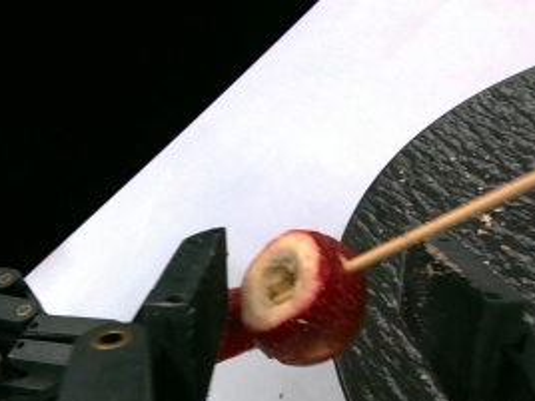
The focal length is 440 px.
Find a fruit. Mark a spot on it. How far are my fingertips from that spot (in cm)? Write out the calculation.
Where the fingertips would meet: pixel (321, 264), depth ≈ 11.2 cm
Fruit: pixel (304, 298), depth ≈ 8.6 cm
Forward = object depth - fingertip depth = 8.6 - 11.2 = -2.6 cm
Right of the fingertips ≈ -0.5 cm
Down from the fingertips ≈ 0.5 cm
Straight-line distance = √(forward² + right² + down²) = √((-2.6)² + (-0.5)² + 0.5²) = 2.7 cm
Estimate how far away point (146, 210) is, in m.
0.394
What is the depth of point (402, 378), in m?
0.151
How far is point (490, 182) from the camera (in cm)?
18.7
